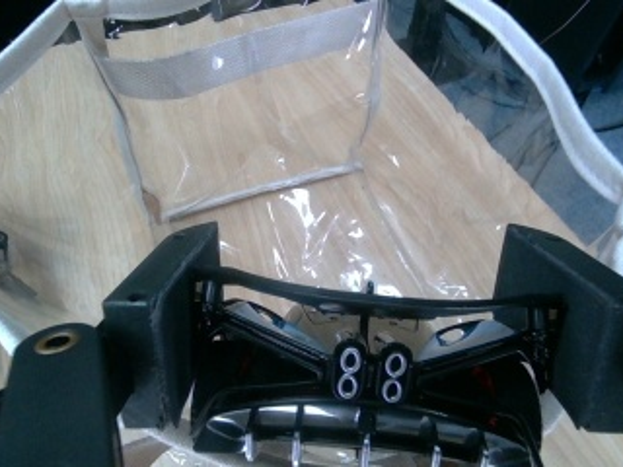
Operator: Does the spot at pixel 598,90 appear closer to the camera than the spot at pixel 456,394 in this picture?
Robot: no
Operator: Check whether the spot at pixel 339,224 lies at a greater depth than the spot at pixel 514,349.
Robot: yes
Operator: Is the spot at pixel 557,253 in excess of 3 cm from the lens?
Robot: yes
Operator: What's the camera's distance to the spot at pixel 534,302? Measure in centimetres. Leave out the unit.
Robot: 8.2
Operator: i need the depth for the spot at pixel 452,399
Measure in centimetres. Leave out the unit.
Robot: 7.7
